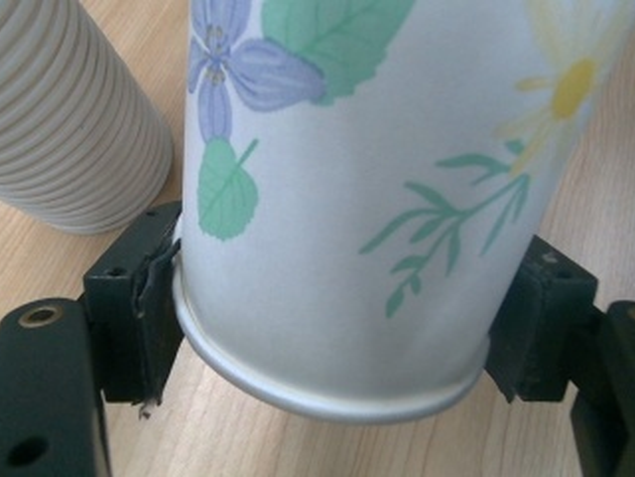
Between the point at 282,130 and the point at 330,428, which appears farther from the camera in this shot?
the point at 330,428

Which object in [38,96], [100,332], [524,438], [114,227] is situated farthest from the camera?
[114,227]

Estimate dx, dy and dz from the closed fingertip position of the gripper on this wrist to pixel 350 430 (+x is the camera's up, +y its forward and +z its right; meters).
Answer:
(-0.066, 0.041, 0.008)

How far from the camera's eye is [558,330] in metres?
0.06

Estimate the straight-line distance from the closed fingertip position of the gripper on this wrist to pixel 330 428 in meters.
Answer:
0.08

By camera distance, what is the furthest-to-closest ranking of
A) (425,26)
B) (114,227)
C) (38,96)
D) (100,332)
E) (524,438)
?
(114,227)
(524,438)
(38,96)
(100,332)
(425,26)

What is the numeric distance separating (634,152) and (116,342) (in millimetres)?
199

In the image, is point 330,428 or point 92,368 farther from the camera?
point 330,428

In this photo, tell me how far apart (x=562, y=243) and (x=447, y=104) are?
5.92 inches

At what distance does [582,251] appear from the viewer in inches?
6.51

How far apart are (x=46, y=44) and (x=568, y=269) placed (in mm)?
135

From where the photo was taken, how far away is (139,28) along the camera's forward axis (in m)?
0.22

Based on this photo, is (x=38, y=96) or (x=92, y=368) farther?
(x=38, y=96)

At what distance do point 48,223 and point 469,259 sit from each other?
179 mm

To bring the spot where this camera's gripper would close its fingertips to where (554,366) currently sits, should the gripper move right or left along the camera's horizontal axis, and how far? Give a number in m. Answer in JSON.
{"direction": "right", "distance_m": 0.031}

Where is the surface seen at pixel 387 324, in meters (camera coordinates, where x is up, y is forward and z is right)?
(-0.010, 0.052, 0.008)

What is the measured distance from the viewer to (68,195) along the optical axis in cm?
15.3

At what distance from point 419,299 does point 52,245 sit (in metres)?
0.19

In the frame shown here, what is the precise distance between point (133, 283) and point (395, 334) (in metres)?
0.04

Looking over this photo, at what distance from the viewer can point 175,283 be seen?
2.70 inches

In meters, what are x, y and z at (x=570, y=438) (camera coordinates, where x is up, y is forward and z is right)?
(-0.066, 0.146, 0.084)

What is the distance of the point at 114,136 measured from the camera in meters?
0.15

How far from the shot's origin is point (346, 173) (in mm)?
43

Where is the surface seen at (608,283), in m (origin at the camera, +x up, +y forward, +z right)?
(-0.016, 0.161, 0.105)

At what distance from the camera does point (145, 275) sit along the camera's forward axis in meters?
0.06

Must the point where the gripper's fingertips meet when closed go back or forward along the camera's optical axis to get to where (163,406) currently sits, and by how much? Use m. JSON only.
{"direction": "forward", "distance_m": 0.048}

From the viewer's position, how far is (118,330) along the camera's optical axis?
0.194 feet
